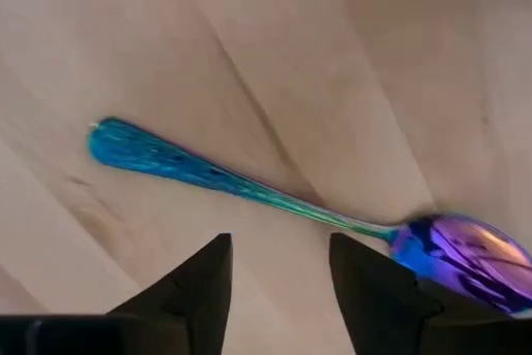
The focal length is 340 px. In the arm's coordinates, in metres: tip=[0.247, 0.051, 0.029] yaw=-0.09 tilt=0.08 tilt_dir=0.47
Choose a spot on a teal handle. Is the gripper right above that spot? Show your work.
Teal handle: at (267, 194)
Spot straight below the gripper: (273, 202)
Gap right in the image ≈ -0.002 m
Gap up in the image ≈ 0.004 m
Image right, in the arm's axes = (cos(yaw), sin(yaw)) = (cos(-0.09), sin(-0.09)) = (0.996, -0.090)
Image up, in the arm's axes = (-sin(yaw), cos(yaw)) = (0.090, 0.996)
Move = gap right × image right + gap up × image up = -0.002 × (0.996, -0.090) + 0.004 × (0.090, 0.996) = (-0.002, 0.004) m
New position = tip + move = (0.247, 0.051) + (-0.002, 0.004) = (0.245, 0.055) m
Length of the move = √((-0.002)² + 0.004²) = 0.004 m
Lined up (within 0.02 m)? 0.004 < 0.02, so yes
